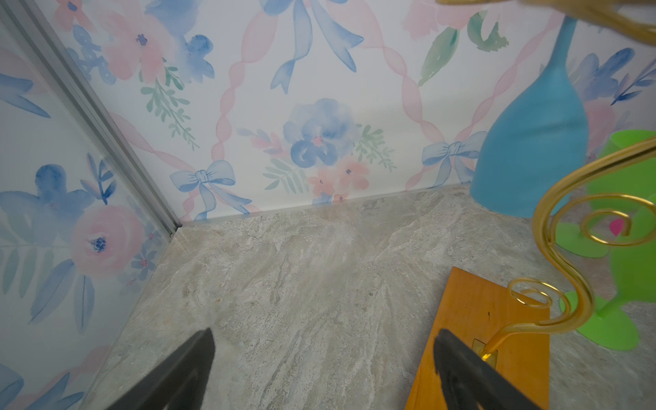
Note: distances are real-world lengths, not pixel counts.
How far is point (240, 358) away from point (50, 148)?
42.0cm

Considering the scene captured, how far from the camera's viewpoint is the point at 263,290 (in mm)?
401

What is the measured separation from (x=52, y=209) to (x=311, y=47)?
0.47 meters

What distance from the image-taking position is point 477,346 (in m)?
0.28

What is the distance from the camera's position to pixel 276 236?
0.49m

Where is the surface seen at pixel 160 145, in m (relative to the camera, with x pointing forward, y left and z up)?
(0.469, 0.331, 0.125)

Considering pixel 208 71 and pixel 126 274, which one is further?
pixel 126 274

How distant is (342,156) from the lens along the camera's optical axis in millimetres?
511

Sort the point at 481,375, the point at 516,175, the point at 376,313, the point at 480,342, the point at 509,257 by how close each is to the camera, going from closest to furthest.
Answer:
1. the point at 481,375
2. the point at 516,175
3. the point at 480,342
4. the point at 376,313
5. the point at 509,257

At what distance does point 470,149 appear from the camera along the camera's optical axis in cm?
52.1

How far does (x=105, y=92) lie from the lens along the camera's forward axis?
0.41 metres

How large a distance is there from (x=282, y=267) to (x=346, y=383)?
0.671ft

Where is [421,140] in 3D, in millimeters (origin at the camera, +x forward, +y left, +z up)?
(502, -217, 143)

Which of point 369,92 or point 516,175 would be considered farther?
point 369,92

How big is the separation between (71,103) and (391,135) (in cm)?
57.4

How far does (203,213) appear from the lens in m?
0.58

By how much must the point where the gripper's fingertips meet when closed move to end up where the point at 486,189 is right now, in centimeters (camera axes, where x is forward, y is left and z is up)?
(14.2, -16.9, 7.1)

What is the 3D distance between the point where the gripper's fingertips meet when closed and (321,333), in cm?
27.1

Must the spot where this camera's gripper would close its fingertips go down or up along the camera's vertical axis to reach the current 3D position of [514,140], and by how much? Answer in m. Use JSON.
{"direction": "up", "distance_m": 0.110}

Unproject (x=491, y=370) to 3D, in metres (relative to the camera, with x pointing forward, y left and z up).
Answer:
(0.070, -0.051, -0.045)

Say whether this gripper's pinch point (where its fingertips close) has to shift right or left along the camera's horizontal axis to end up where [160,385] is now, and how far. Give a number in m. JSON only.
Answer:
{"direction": "left", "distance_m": 0.046}

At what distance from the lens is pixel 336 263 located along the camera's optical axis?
423mm

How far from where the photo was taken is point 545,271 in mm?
365

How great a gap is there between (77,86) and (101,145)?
0.09 metres

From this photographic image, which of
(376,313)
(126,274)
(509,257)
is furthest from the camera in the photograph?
(126,274)

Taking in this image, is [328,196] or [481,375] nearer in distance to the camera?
[481,375]

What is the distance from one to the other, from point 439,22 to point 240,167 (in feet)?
1.47
